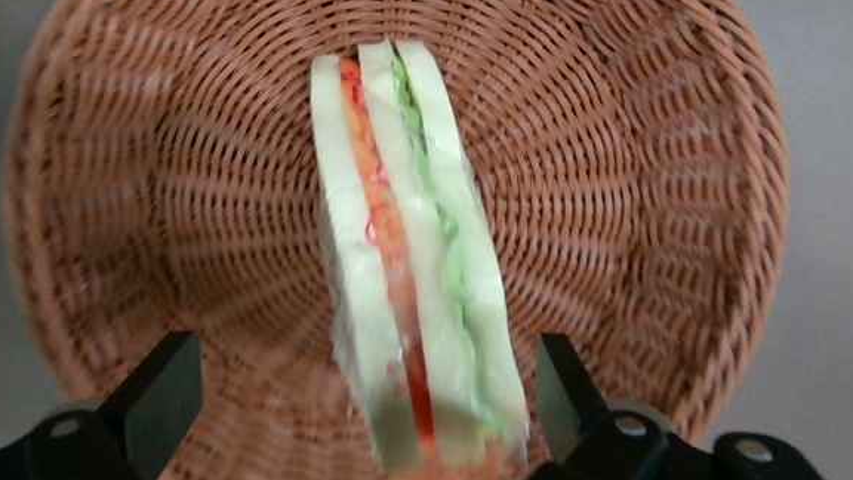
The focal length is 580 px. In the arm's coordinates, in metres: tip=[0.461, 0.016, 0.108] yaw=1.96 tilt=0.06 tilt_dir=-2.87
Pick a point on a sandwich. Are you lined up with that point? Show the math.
Sandwich: pixel (407, 270)
Where the gripper would land: (374, 332)
Error right in the image ≈ 0.010 m
Error up in the image ≈ 0.017 m
Image right, in the arm's axes = (cos(yaw), sin(yaw)) = (cos(1.96), sin(1.96)) = (-0.379, 0.925)
Image up, in the arm's axes = (-sin(yaw), cos(yaw)) = (-0.925, -0.379)
Move = error right × image right + error up × image up = 0.010 × (-0.379, 0.925) + 0.017 × (-0.925, -0.379) = (-0.020, 0.003) m
New position = tip + move = (0.461, 0.016) + (-0.020, 0.003) = (0.441, 0.019) m
Distance to move = √((-0.020)² + 0.003²) = 0.02022 m
Lined up (within 0.02 m)? 0.02022 ≥ 0.02, so no
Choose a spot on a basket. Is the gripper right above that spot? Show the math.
Basket: pixel (649, 46)
Where the gripper would land: (374, 332)
Error right in the image ≈ 0.106 m
Error up in the image ≈ 0.087 m
Image right, in the arm's axes = (cos(yaw), sin(yaw)) = (cos(1.96), sin(1.96)) = (-0.379, 0.925)
Image up, in the arm's axes = (-sin(yaw), cos(yaw)) = (-0.925, -0.379)
Move = error right × image right + error up × image up = 0.106 × (-0.379, 0.925) + 0.087 × (-0.925, -0.379) = (-0.121, 0.065) m
New position = tip + move = (0.461, 0.016) + (-0.121, 0.065) = (0.340, 0.081) m
Distance to move = √((-0.121)² + 0.065²) = 0.137 m
Lined up (within 0.02 m)? 0.137 ≥ 0.02, so no
